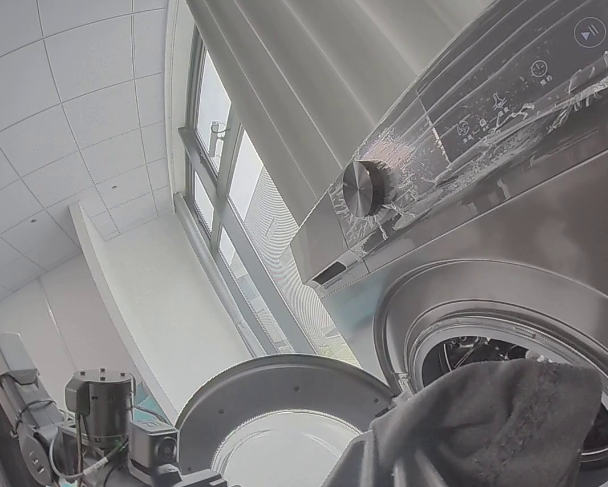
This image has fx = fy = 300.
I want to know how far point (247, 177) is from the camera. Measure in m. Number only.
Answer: 2.434
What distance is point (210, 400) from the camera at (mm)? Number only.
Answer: 433
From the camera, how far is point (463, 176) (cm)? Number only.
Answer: 19.8
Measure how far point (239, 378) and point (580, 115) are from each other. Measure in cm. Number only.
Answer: 49.9
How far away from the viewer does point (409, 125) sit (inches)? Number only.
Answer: 9.3
